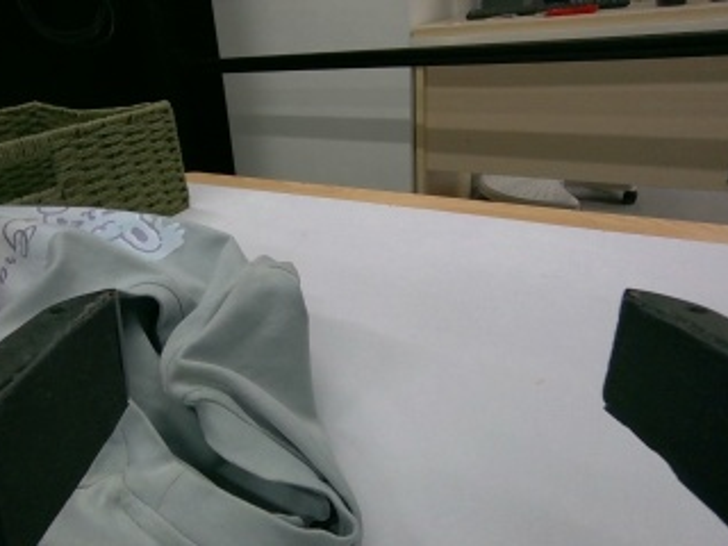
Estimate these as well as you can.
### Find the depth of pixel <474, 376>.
around 0.9 ft

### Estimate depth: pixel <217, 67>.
around 4.9 ft

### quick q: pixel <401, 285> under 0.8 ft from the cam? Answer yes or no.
no

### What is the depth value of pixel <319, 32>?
around 5.0 ft

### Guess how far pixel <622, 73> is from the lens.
around 4.3 ft

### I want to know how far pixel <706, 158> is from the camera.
around 4.2 ft

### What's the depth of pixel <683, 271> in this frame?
around 1.2 ft

